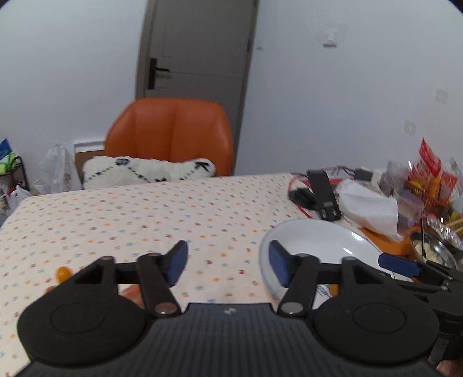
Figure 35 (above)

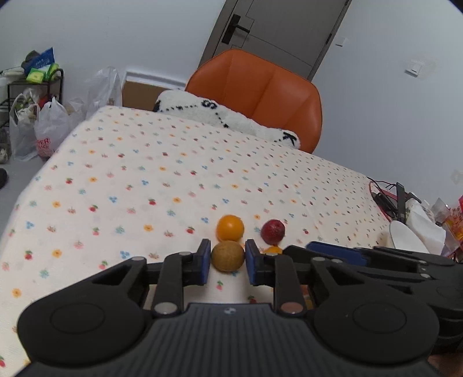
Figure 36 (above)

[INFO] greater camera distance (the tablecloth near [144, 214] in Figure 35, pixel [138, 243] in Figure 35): the tablecloth near [144, 214] in Figure 35
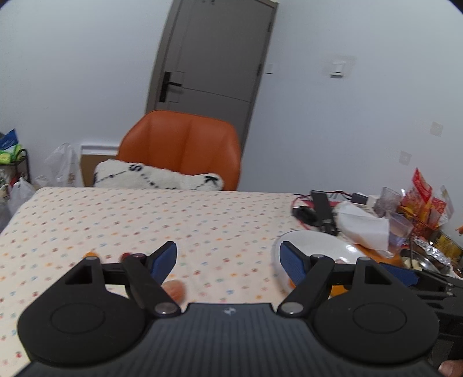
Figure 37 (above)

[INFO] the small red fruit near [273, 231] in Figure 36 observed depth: 0.21 meters
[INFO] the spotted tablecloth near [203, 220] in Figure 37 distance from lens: 0.41 meters
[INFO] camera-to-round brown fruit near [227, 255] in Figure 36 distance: 0.15 meters
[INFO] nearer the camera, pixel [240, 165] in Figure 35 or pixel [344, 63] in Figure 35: pixel [344, 63] in Figure 35
